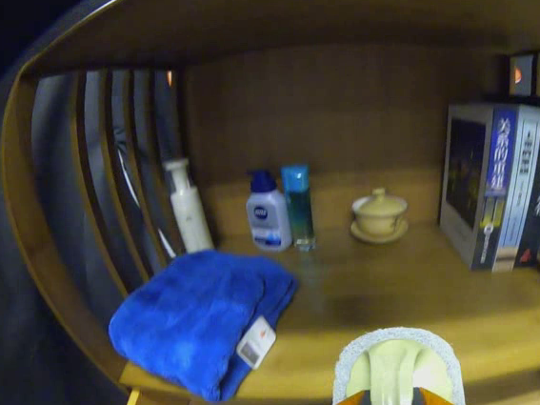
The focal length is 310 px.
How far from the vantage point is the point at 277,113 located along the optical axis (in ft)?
1.65

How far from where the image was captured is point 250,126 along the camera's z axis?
0.52m

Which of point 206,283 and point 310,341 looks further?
point 206,283

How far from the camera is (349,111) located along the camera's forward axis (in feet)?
1.56

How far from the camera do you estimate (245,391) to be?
0.787 feet

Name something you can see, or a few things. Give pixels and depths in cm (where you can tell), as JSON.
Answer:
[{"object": "folded blue towel", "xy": [199, 318], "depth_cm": 26.7}, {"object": "wooden countertop", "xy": [404, 290], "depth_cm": 33.7}, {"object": "white pump bottle", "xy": [190, 207], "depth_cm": 47.8}, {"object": "saucer", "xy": [376, 239], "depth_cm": 44.9}, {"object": "white-and-blue bottle", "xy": [268, 213], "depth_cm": 47.7}, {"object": "pale green sponge", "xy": [399, 354]}]

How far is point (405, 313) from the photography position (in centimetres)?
29.4

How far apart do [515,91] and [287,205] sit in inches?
16.94

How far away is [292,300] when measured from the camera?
36.3cm

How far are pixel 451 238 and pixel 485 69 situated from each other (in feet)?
1.13

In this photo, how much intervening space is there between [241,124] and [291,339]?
0.39m

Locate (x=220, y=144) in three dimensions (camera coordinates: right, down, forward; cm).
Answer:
(-9.3, -11.8, 54.3)

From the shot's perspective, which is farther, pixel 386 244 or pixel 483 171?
pixel 386 244

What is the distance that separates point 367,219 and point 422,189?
0.14m

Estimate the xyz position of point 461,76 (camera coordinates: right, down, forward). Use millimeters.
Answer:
(275, -258, 408)

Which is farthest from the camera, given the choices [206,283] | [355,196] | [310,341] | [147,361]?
[355,196]

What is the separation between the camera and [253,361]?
0.873ft

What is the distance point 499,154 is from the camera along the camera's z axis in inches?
11.01
